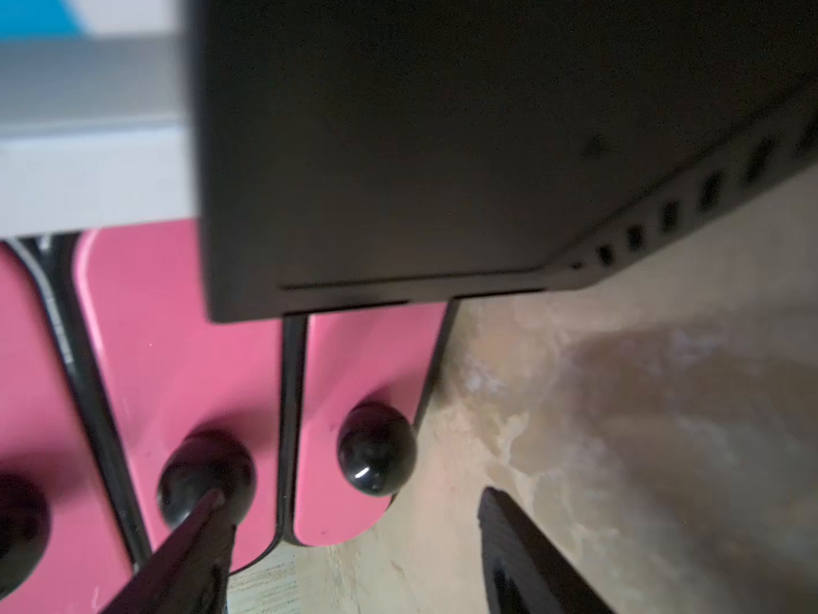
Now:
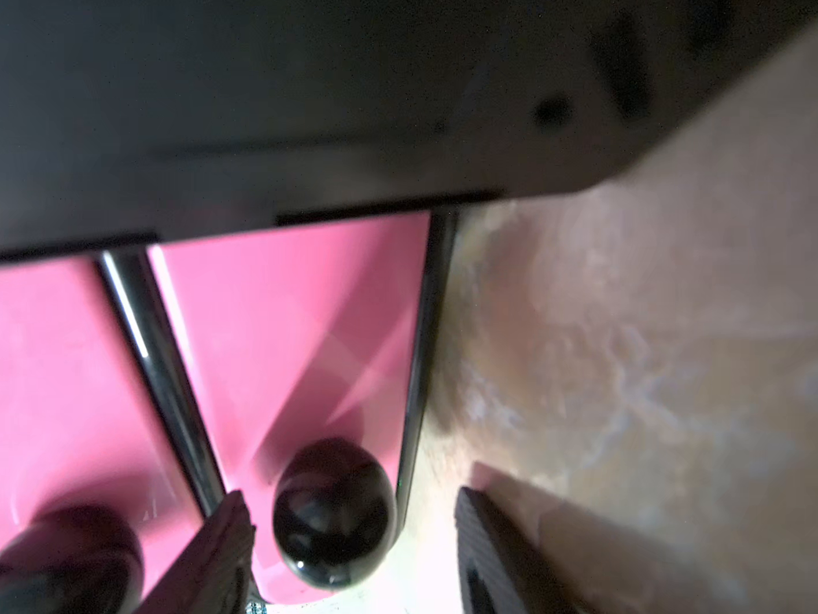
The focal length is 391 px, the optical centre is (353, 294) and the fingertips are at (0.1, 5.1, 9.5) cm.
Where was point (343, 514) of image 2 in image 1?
[386, 448]
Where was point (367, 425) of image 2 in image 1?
[393, 396]
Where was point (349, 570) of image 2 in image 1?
[385, 481]
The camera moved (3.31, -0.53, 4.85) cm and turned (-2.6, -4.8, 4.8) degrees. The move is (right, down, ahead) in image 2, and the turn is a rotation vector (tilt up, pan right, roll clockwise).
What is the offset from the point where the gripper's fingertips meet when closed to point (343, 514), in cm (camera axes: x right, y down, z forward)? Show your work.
Match in image 1: (386, 448)
Lens distortion: small
With the camera's turn undone = (386, 448) rotated by (2.6, 4.8, -4.8) degrees = (430, 425)
Parallax in y = 425 − 514 = -89 px
Pixels from centre = 425 − 294 = 131 px
Depth = (focal length × move down − pixels from centre × move ahead) / parallax = (391 × (-0.53) − 131 × 4.85) / (-89) = (-207.23 − 635.35) / (-89) = -842.58 / (-89) = 9.5 cm
Right of the camera ≈ -0.2 cm
Down from the camera ≈ 5.0 cm
From the fingertips = (right, down, depth) − fingertips = (-0.2, 5.0, 9.5) − (0.1, 5.1, 9.5) = (-0.3, -0.1, 0.0) cm
Would closing now pinch that exact spot? yes
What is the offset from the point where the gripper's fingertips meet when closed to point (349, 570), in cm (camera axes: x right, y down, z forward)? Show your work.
Match in image 1: (385, 481)
Lens distortion: small
With the camera's turn undone = (385, 481) rotated by (2.6, 4.8, -4.8) degrees = (432, 457)
Parallax in y = 457 − 570 = -113 px
Pixels from centre = 457 − 294 = 163 px
Depth = (focal length × move down − pixels from centre × move ahead) / parallax = (391 × (-0.53) − 163 × 4.85) / (-113) = (-207.23 − 790.55) / (-113) = -997.78 / (-113) = 8.8 cm
Right of the camera ≈ -0.1 cm
Down from the camera ≈ 5.8 cm
From the fingertips = (right, down, depth) − fingertips = (-0.1, 5.8, 8.8) − (0.1, 5.1, 9.5) = (-0.2, 0.7, -0.7) cm
Would closing now pinch that exact spot? yes
